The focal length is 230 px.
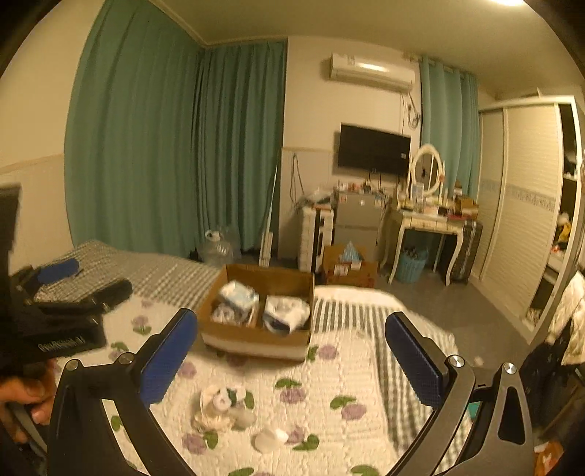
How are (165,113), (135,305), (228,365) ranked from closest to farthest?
1. (228,365)
2. (135,305)
3. (165,113)

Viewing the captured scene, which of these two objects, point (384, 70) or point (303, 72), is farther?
point (303, 72)

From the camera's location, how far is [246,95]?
1894mm

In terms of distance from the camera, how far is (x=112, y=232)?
1.07m

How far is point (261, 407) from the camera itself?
12.92 inches

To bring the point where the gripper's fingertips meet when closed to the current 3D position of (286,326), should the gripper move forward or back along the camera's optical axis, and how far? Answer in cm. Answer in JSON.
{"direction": "forward", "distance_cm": 22.7}

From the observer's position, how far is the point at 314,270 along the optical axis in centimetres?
202.5

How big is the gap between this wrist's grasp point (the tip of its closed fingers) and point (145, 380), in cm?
9.1

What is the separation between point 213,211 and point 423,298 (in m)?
2.27

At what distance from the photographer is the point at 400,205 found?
190.5cm

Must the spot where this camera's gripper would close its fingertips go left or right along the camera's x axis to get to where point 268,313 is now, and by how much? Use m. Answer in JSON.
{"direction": "left", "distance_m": 0.042}

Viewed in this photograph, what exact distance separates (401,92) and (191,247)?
275.6 cm

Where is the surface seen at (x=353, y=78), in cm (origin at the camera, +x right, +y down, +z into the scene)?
(60.1, -162.6, 169.1)

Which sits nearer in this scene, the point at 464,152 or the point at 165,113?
the point at 165,113

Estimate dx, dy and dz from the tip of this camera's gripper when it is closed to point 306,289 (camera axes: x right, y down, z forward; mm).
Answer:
(34, 68, 409)

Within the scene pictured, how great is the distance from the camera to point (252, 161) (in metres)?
2.16

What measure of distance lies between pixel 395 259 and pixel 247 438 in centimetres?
197.5

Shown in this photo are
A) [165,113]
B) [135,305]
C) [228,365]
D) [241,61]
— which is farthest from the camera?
[241,61]

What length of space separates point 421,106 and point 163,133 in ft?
8.20

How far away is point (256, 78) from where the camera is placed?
6.023 ft

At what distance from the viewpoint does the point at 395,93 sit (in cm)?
174.5

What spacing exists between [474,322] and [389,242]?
1.18 meters

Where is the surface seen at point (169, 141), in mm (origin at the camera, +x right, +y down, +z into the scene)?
(-1046, -900, 1577)

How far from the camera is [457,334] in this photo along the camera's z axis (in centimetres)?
126.7

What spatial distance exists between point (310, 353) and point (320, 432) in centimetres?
18.6

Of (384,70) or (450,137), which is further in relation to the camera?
(450,137)

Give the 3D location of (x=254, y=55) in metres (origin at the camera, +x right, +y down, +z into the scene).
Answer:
(-0.397, -2.008, 1.720)
